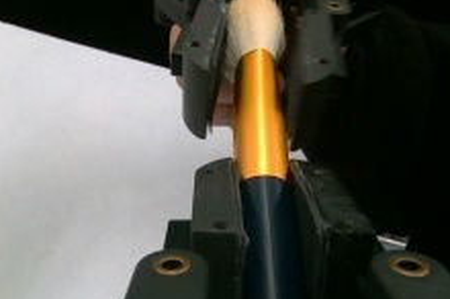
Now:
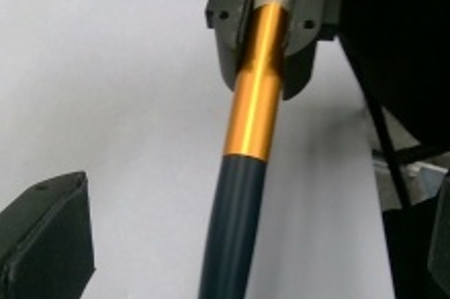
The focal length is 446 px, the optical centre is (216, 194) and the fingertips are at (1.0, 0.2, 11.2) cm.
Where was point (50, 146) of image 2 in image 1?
[15, 220]
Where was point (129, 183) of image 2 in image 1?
[97, 258]
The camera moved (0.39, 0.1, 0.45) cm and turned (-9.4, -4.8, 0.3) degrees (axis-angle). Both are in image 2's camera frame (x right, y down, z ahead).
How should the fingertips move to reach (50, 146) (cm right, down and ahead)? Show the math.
Same point in image 1: (15, 220)
Lens distortion: small
Without the rotation = (15, 220) rotated by (9.4, 4.8, -0.3) degrees = (58, 148)
Parallax in x = 58 - 50 = 8 px, too small to triangulate
Depth by eye ≈ 28.5 cm
Right of the camera = (x - centre x) × depth / focal length = (50 - 216) × 28.5 / 446 = -10.6 cm
Down from the camera = (y - centre y) × depth / focal length = (146 - 194) × 28.5 / 446 = -3.1 cm
Offset = (right, down, depth) - fingertips = (-10.6, -3.1, 28.5) - (1.0, 0.2, 11.2) = (-11.6, -3.3, 17.3) cm
Between the fingers? no
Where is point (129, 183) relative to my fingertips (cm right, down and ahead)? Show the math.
Same point in image 1: (97, 258)
Lens distortion: small
Without the rotation = (97, 258) rotated by (9.4, 4.8, -0.3) degrees = (137, 184)
Parallax in x = 137 - 129 = 8 px, too small to triangulate
Depth by eye ≈ 27.9 cm
Right of the camera = (x - centre x) × depth / focal length = (129 - 216) × 27.9 / 446 = -5.4 cm
Down from the camera = (y - centre y) × depth / focal length = (183 - 194) × 27.9 / 446 = -0.7 cm
Offset = (right, down, depth) - fingertips = (-5.4, -0.7, 27.9) - (1.0, 0.2, 11.2) = (-6.4, -0.9, 16.7) cm
Between the fingers? no
